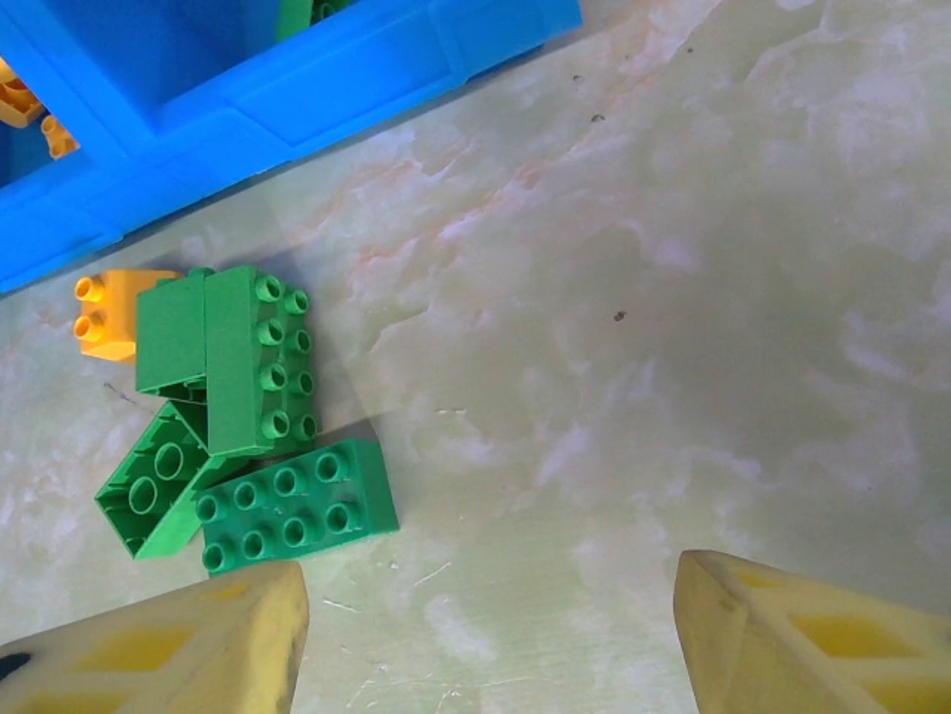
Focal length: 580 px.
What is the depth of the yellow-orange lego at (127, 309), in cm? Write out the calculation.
Real size: about 3.7 cm
Endpoints: (127, 269), (127, 362)
Size in the image = 362 - 269 = 93 px
Depth = focal length * real size / size in the image = 580 * 3.7 / 93 = 23.1 cm
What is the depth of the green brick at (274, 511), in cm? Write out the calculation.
Real size: about 6.5 cm
Endpoints: (204, 531), (387, 481)
Size in the image = sqrt((387 - 204)^2 + (531 - 481)^2) = 190 px
Depth = focal length * real size / size in the image = 580 * 6.5 / 190 = 19.8 cm
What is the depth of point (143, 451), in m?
0.213
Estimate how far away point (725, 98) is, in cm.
18.6
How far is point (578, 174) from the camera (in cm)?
19.8
